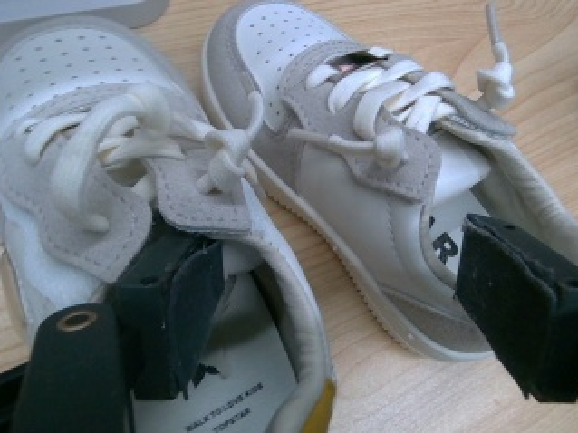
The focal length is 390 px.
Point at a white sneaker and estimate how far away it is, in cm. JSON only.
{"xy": [385, 156], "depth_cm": 11.2}
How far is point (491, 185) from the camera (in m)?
0.140
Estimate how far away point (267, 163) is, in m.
0.146
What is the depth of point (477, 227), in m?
0.088
